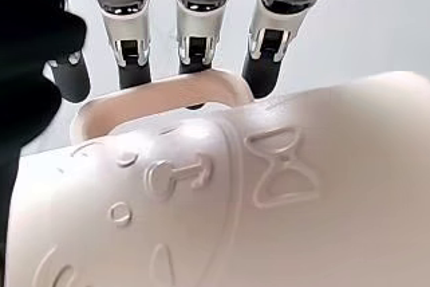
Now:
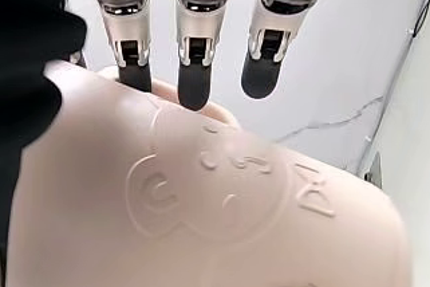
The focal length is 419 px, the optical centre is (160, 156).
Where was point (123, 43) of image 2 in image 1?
on the gripper
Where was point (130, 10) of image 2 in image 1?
on the gripper
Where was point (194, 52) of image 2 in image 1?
on the gripper
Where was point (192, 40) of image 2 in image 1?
on the gripper
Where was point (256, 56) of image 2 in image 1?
on the gripper
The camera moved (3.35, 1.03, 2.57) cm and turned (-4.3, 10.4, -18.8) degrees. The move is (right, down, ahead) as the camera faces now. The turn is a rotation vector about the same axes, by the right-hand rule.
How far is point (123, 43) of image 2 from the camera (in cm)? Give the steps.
Match in image 1: it moves with the camera, so can't triangulate
Depth ≈ 14.3 cm
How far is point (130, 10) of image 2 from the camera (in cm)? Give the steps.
Match in image 1: it moves with the camera, so can't triangulate
Depth ≈ 12.5 cm
